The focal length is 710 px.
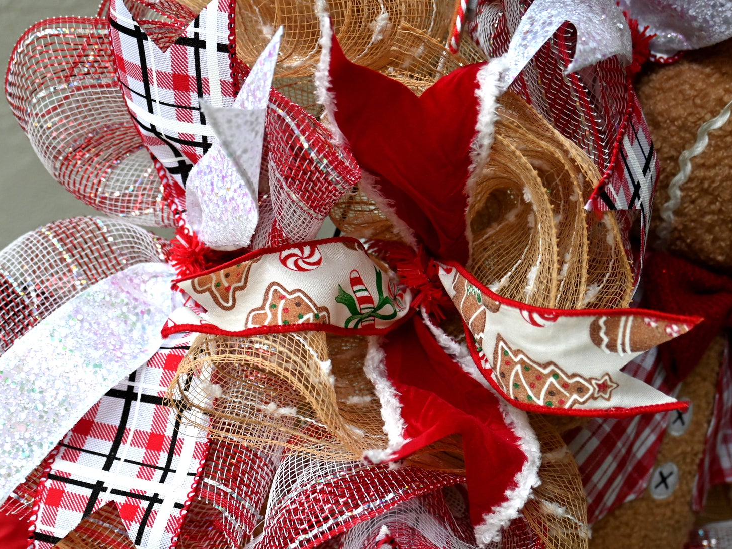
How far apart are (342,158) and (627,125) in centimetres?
15

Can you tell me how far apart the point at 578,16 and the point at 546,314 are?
154mm

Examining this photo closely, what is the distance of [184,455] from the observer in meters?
0.41

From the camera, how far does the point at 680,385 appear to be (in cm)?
51

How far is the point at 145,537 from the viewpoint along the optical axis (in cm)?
39

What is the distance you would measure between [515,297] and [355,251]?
3.7 inches

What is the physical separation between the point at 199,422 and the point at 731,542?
460 mm

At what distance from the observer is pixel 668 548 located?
1.69 ft

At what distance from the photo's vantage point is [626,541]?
19.7 inches

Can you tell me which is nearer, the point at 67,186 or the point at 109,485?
the point at 109,485

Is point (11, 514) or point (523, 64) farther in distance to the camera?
point (11, 514)

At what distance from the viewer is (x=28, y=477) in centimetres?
43

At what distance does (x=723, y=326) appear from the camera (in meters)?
0.52

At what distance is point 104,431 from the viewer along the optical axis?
420 mm

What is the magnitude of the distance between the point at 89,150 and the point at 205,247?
0.46 feet

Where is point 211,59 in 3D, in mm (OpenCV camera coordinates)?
(-80, -112, 365)

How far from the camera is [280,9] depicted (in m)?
0.40

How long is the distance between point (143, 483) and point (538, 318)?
0.24 meters

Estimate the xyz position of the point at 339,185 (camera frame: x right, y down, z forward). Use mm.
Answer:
(-13, -45, 354)

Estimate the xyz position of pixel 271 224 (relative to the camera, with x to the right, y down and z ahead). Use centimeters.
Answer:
(-5, -3, 39)
